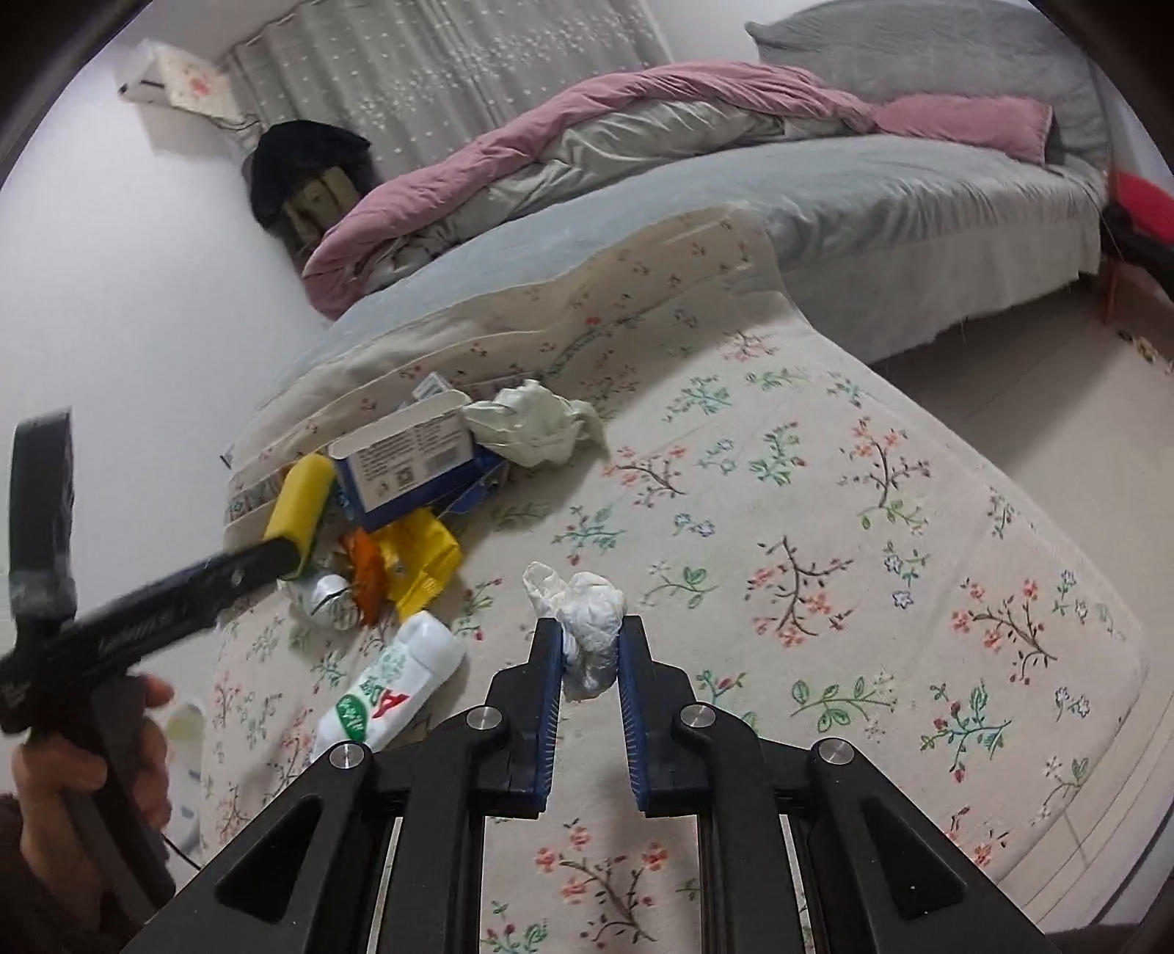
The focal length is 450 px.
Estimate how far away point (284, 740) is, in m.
0.231
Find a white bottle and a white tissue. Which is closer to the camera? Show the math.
White bottle: pixel (425, 654), depth ≈ 20.5 cm
White tissue: pixel (527, 425), depth ≈ 26.2 cm
Compare the depths: 20.5 < 26.2
Answer: white bottle
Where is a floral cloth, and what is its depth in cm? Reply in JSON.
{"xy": [837, 571], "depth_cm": 18.6}
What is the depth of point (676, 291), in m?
0.333
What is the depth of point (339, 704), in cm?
20.3
